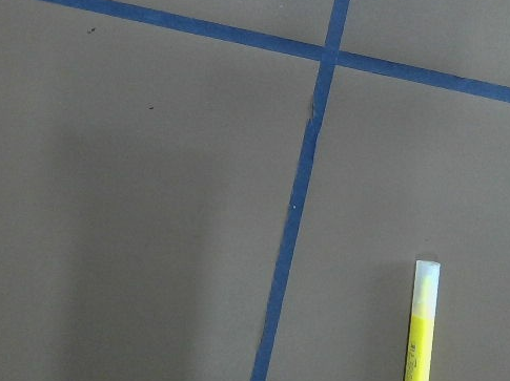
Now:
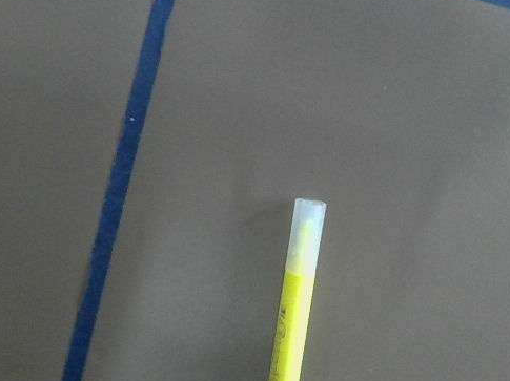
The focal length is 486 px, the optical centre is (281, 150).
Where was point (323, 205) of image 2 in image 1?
[438, 264]
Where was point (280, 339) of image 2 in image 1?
[412, 368]
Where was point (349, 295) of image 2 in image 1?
[459, 332]
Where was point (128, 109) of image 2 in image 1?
[292, 200]
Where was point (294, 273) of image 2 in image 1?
[420, 317]
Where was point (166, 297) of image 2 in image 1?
[322, 339]
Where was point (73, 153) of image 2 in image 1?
[252, 234]
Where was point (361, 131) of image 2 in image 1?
[460, 207]
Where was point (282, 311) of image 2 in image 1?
[411, 346]
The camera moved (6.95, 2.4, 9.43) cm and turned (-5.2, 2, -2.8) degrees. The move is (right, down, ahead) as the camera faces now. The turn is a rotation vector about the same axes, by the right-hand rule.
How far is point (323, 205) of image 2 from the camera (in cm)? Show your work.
Same point in image 1: (438, 264)
Lens distortion: small
With the camera's turn undone = (438, 264) rotated by (5.2, -2, 2.8) degrees = (412, 224)
Shift in x = 412 − 323 = 89 px
Pixels from centre = 412 − 281 = 131 px
Depth = (focal length × move right − pixels from centre × move ahead) / shift = (486 × 6.95 − 131 × 9.43) / 89 = (3377.7 − 1235.33) / 89 = 2142.37 / 89 = 24.1 cm
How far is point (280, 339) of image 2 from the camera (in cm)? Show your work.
Same point in image 1: (412, 368)
Lens distortion: small
With the camera's turn undone = (412, 368) rotated by (5.2, -2, 2.8) degrees = (380, 321)
Shift in x = 380 − 280 = 100 px
Pixels from centre = 380 − 281 = 99 px
Depth = (focal length × move right − pixels from centre × move ahead) / shift = (486 × 6.95 − 99 × 9.43) / 100 = (3377.7 − 933.57) / 100 = 2444.13 / 100 = 24.4 cm
